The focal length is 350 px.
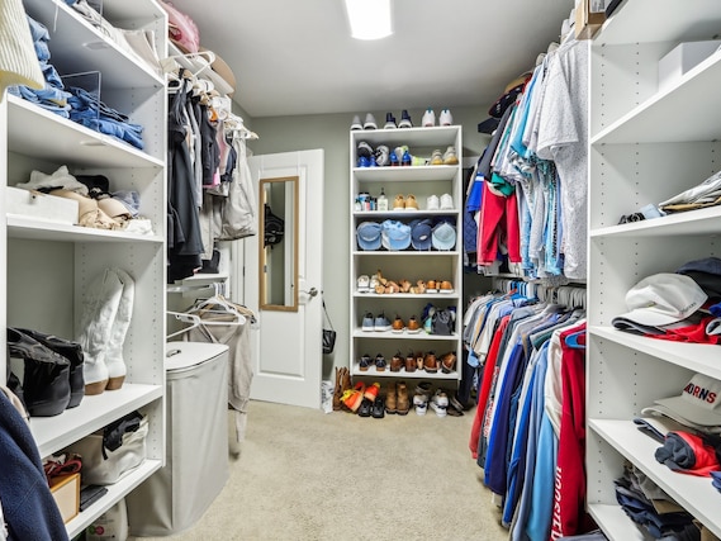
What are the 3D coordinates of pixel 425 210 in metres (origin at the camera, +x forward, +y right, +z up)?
(2.70, 0.49, 0.46)

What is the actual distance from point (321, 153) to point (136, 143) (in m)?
1.61

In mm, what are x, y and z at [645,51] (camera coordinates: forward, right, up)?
(1035, 827, 637)

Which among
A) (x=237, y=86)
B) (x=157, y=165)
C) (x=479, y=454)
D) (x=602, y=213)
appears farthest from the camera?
(x=237, y=86)

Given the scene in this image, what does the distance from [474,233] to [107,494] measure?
2319 millimetres

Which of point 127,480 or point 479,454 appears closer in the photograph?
point 127,480

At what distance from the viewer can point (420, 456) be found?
2073mm

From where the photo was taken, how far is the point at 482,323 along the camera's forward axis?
2.12m

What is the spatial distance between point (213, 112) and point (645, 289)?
1911 millimetres

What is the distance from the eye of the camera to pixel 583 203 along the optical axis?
1182 mm

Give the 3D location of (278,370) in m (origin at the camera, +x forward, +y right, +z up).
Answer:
(2.83, -0.67, -0.81)

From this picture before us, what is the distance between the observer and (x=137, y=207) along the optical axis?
1.36 metres

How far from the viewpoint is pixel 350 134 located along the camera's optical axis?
9.31ft

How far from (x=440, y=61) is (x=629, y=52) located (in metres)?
1.47

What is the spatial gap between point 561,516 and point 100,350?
1608 millimetres

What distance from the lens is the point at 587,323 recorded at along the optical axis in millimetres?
1079

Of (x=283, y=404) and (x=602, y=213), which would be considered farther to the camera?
(x=283, y=404)

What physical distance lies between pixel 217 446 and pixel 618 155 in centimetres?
196

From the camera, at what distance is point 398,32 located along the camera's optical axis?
1.99m

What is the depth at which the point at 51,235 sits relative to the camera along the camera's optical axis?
3.50ft

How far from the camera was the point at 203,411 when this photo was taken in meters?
1.56

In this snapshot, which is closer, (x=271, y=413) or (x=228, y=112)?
(x=228, y=112)

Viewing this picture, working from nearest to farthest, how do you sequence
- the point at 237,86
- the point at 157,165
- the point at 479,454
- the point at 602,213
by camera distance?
1. the point at 602,213
2. the point at 157,165
3. the point at 479,454
4. the point at 237,86
